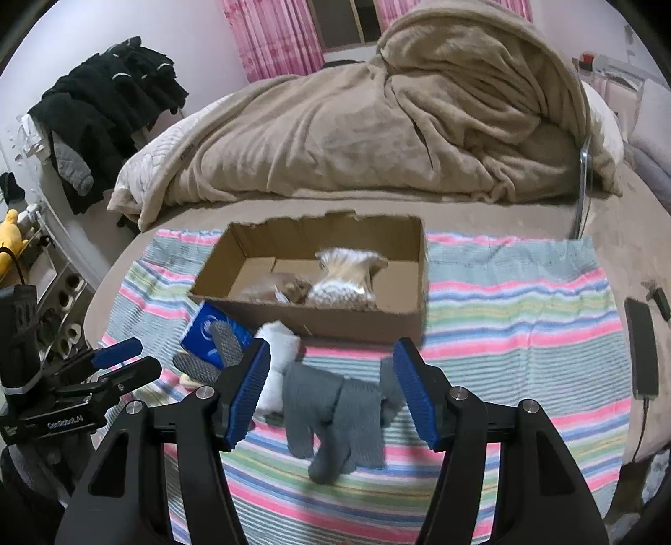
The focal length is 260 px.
The spot at x=278, y=88 — depth?
A. 587 mm
B. 1159 mm
Answer: A. 587 mm
Distance of the spot at x=486, y=118 from the lens?
A. 524 mm
B. 316 mm
Answer: B. 316 mm
The spot at x=274, y=126 is how far from the camera?
A. 474 mm
B. 886 mm
Answer: A. 474 mm
depth of the spot at x=197, y=252
A. 435 mm
B. 310 mm
C. 221 mm
Answer: A. 435 mm
